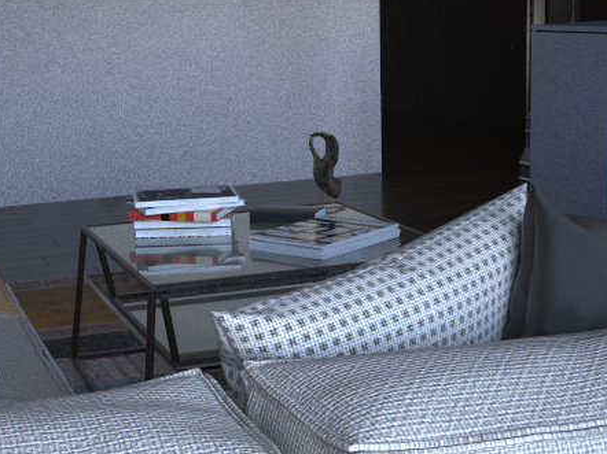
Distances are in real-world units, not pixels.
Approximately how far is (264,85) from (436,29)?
3.16 m

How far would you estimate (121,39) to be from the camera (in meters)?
6.08

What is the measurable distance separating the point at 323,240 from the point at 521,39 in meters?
5.64

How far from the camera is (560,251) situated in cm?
141

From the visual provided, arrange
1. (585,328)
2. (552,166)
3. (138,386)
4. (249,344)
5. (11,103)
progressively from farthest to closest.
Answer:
(11,103) > (552,166) > (585,328) > (249,344) > (138,386)

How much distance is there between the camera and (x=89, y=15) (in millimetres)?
6004

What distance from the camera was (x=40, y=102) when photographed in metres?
5.98

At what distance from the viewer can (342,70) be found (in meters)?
6.55

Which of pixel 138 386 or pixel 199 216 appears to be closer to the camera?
pixel 138 386

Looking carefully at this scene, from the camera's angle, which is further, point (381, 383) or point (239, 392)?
point (239, 392)

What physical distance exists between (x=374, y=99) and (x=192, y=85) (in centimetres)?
102

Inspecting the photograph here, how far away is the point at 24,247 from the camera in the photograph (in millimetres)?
4998

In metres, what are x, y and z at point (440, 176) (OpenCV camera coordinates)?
(0.71, -0.27, 6.54)

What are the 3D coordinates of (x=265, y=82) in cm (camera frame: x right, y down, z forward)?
(-20, -75, 640)

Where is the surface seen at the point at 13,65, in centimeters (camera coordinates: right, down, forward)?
(-143, -80, 591)

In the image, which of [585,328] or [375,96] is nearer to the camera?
[585,328]

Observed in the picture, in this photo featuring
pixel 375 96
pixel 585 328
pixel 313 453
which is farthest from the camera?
pixel 375 96

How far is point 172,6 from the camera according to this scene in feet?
20.2

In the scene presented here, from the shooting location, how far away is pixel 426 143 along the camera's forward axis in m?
7.87

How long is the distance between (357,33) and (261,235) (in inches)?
150

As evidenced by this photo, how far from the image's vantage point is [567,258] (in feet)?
4.62

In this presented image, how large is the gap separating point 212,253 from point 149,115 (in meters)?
3.42

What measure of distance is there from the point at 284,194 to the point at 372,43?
104cm
